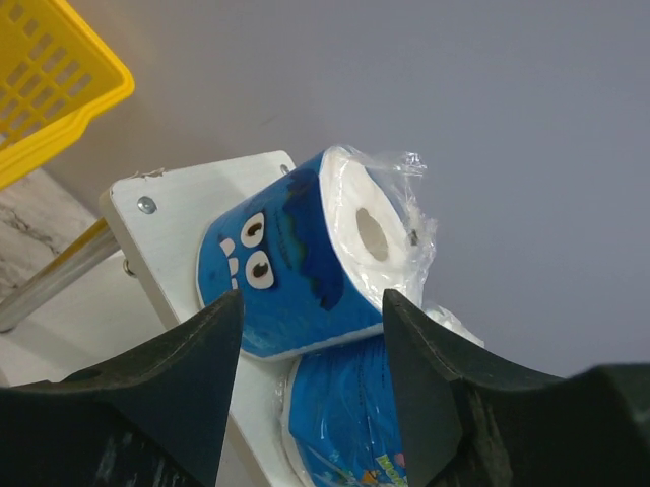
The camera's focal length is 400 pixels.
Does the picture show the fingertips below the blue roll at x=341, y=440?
No
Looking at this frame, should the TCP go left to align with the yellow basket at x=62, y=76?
Yes
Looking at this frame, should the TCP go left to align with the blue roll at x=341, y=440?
No
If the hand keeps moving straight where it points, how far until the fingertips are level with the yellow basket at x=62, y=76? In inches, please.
12.9 inches
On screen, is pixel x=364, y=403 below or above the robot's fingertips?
Below
